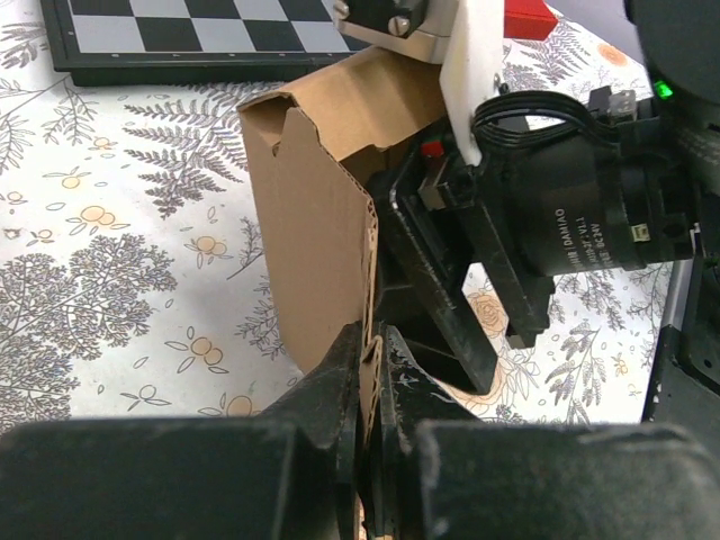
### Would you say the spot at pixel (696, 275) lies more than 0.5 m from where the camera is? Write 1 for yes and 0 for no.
0

